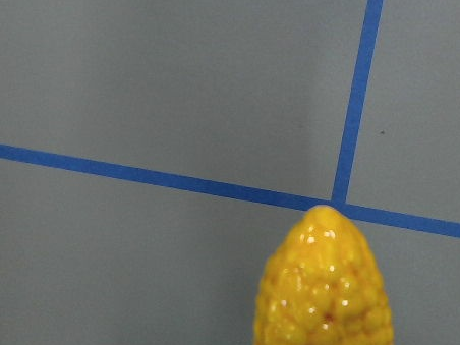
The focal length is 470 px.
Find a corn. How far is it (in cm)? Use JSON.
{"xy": [323, 309], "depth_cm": 14.8}
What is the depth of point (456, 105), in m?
0.317
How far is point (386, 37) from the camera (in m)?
0.315
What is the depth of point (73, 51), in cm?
32.4
